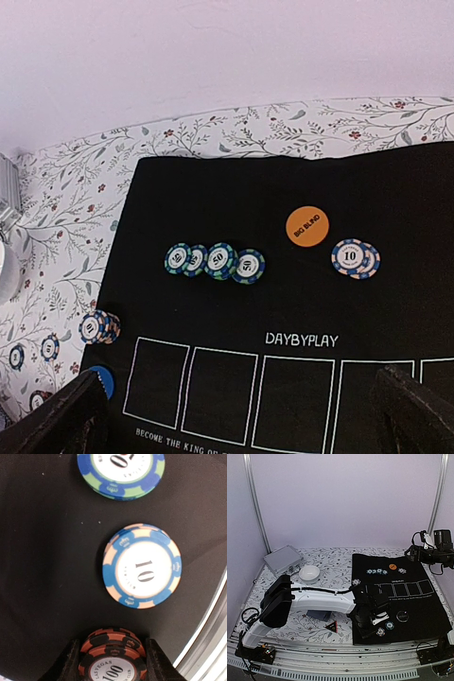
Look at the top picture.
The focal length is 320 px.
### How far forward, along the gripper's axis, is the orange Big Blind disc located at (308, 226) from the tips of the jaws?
Around 255 millimeters to go.

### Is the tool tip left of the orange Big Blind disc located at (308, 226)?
yes

